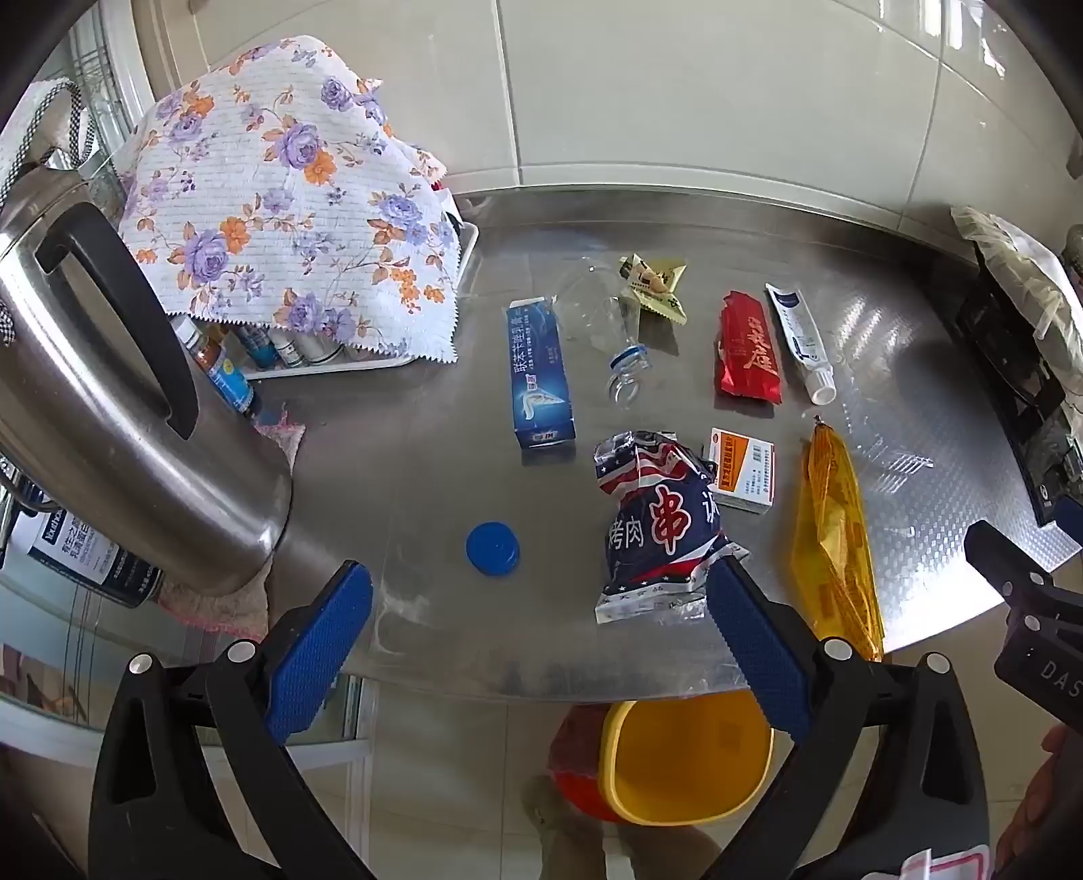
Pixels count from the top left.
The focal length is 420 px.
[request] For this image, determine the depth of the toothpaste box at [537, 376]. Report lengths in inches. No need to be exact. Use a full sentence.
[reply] From the viewpoint of this photo, the toothpaste box at [537, 376] is 12in away.
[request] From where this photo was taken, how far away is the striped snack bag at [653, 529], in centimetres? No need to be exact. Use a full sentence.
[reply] The distance between the lens and the striped snack bag at [653, 529] is 21cm.
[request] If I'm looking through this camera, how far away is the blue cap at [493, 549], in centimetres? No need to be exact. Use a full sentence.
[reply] The blue cap at [493, 549] is at a depth of 24cm.
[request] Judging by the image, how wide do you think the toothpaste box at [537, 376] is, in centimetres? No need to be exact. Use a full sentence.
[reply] For the toothpaste box at [537, 376], the width is 4cm.
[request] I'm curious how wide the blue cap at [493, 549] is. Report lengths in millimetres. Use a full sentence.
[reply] The width of the blue cap at [493, 549] is 34mm.
